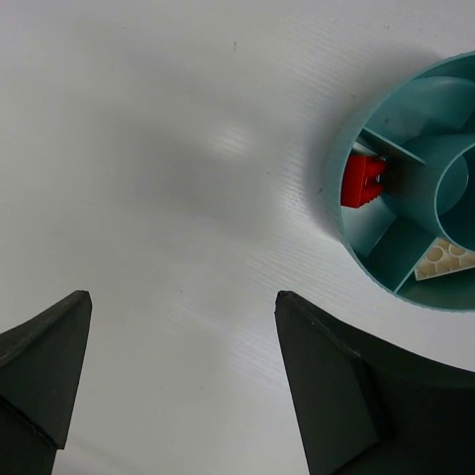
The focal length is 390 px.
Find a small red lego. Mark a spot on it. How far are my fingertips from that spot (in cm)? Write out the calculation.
Where the fingertips would meet: at (182, 299), depth: about 14.9 cm
Small red lego: at (361, 185), depth: about 23.5 cm
Ahead = object depth - fingertip depth = 23.5 - 14.9 = 8.6 cm
Right of the fingertips: about 10.7 cm
Down from the fingertips: about -5.6 cm
Distance = sqrt(ahead^2 + right^2 + down^2) = sqrt(8.6^2 + 10.7^2 + (-5.6)^2) = 14.8 cm
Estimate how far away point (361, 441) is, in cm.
7.8
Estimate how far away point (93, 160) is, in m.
0.346
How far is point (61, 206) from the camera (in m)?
0.362
